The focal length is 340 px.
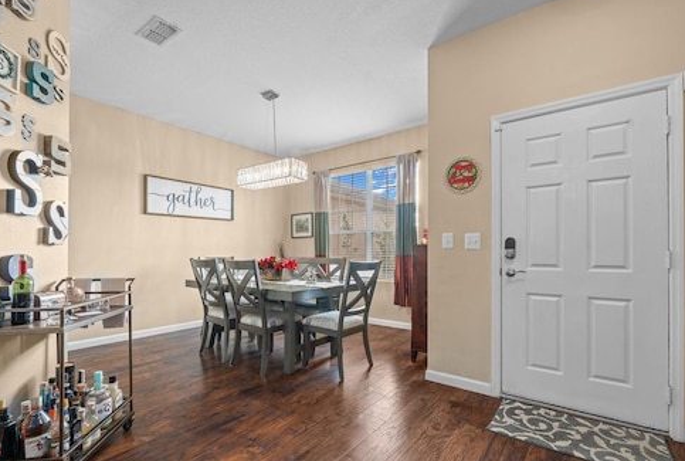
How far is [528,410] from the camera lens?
213 centimetres

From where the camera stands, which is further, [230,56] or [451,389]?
[230,56]

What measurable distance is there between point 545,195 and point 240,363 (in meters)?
2.87

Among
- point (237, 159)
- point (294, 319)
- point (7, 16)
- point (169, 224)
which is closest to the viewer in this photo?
point (7, 16)

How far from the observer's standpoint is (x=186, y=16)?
8.35ft

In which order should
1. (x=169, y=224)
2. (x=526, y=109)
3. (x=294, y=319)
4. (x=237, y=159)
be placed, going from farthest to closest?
(x=237, y=159) > (x=169, y=224) > (x=294, y=319) > (x=526, y=109)

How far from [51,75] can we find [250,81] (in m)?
1.83

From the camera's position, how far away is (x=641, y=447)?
170 centimetres

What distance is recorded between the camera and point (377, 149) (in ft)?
16.4

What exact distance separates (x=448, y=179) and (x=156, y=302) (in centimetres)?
383

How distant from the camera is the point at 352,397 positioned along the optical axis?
2350 mm

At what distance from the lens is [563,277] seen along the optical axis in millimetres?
2154

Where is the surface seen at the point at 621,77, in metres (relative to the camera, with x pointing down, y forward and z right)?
(-0.93, 2.05, 1.71)

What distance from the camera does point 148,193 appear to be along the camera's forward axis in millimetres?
4308

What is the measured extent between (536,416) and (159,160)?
4.82m

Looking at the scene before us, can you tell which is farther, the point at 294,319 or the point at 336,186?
the point at 336,186

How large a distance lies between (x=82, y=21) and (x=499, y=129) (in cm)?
321

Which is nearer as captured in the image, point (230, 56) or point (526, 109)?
point (526, 109)

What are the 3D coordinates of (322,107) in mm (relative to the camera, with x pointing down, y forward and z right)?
(-1454, 4060, -229)

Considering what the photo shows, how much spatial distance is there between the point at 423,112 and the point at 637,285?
299 cm

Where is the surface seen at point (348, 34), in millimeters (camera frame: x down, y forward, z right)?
(-1546, 2733, 50)

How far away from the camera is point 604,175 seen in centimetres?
206

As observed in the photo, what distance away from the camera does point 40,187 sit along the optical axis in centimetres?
182
